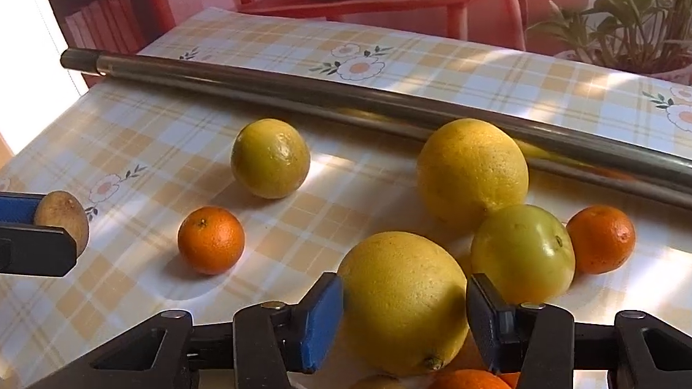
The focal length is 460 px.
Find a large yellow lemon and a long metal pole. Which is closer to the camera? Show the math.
Large yellow lemon: pixel (403, 321), depth: about 13.3 cm
Long metal pole: pixel (662, 177), depth: about 22.2 cm
Depths: 13.3 < 22.2
Answer: large yellow lemon
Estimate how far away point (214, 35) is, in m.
0.482
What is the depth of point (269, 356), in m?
0.076
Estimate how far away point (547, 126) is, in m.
0.252
